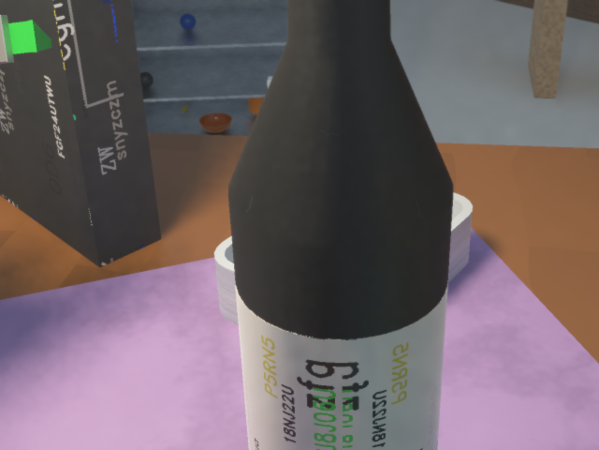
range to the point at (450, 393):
19in
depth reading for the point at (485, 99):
112in
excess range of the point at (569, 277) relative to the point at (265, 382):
10in
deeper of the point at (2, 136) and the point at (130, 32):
the point at (2, 136)
